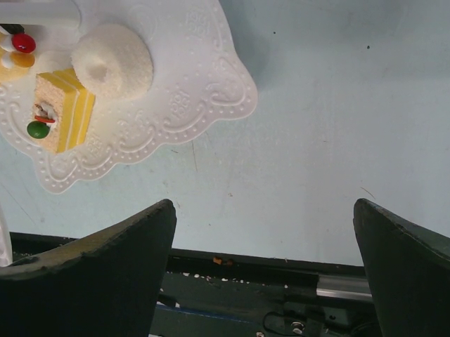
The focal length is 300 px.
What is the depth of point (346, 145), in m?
0.23
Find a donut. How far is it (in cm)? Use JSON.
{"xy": [111, 59], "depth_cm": 21.2}
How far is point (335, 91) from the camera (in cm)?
21.6
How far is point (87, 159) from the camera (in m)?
0.28
